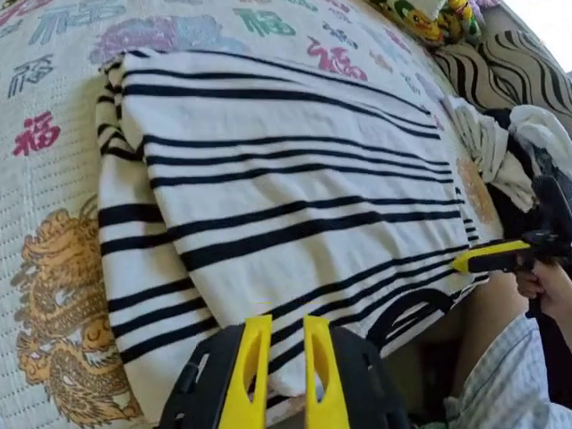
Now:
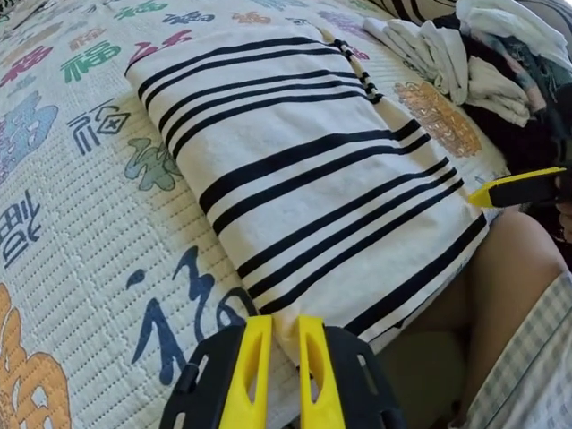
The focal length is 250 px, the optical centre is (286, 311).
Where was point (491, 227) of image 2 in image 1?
[487, 278]
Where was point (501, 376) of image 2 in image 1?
[487, 365]
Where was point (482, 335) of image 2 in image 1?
[471, 342]
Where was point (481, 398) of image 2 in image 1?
[472, 378]
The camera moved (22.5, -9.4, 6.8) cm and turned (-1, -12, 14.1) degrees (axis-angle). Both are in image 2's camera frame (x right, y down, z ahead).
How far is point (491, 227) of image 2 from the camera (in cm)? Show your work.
Same point in image 1: (487, 278)
Lens distortion: too large to triangulate
Depth by eye ≈ 34.2 cm
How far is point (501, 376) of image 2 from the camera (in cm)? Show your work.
Same point in image 1: (487, 365)
Lens distortion: too large to triangulate
Depth by eye ≈ 25.0 cm
